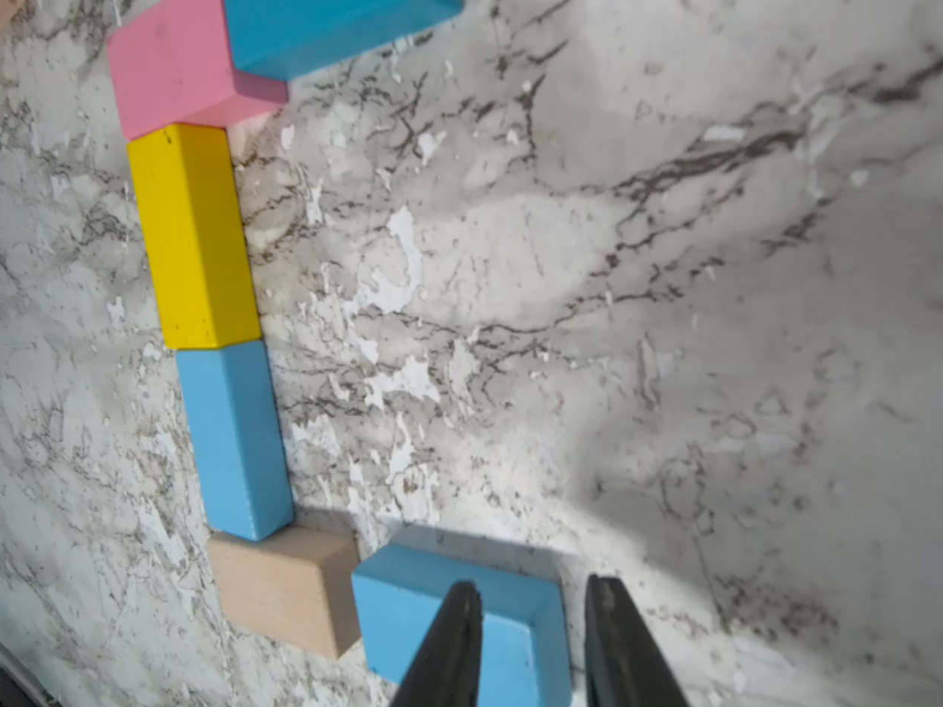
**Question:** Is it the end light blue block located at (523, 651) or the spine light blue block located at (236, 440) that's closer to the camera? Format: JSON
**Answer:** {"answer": "end light blue block"}

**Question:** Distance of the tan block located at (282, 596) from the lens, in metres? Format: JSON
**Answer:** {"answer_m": 0.153}

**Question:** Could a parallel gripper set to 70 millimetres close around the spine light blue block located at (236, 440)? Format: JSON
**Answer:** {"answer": true}

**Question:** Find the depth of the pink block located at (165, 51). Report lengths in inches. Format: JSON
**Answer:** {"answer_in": 5.3}

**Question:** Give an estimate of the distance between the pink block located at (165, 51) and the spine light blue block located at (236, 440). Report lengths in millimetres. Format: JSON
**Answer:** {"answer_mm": 103}

